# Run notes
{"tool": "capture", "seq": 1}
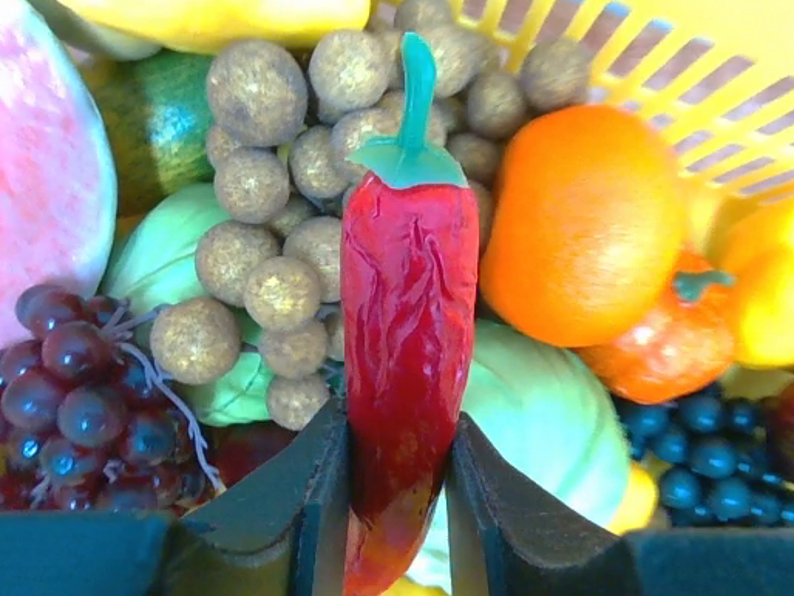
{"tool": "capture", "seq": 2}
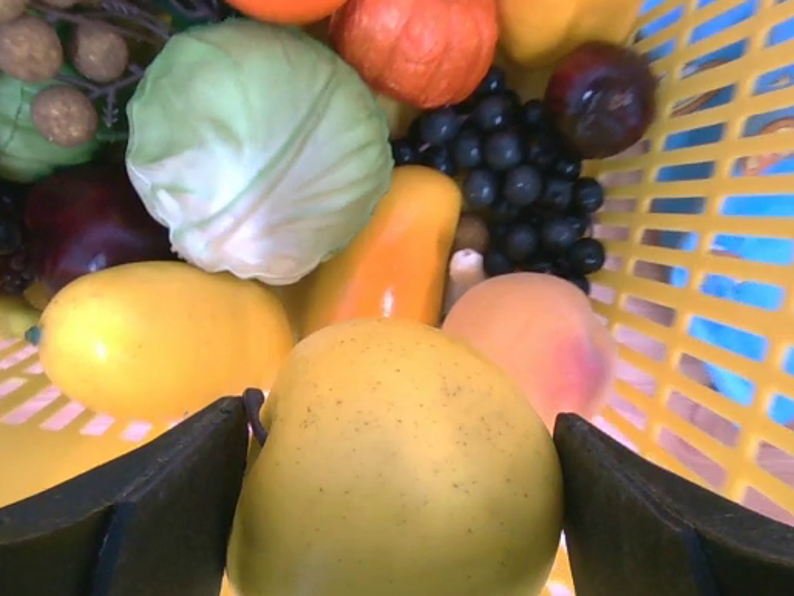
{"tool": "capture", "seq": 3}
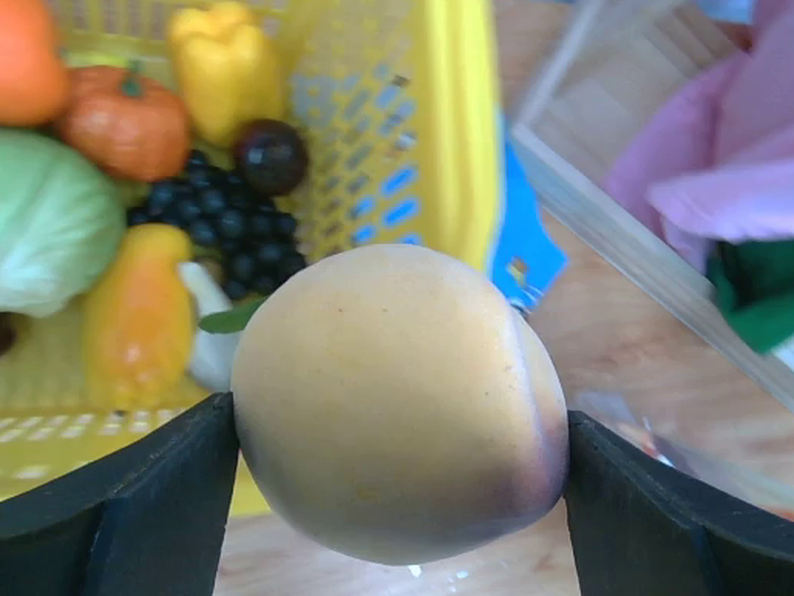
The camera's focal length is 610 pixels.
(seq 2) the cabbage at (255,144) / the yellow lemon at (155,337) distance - 75 millimeters
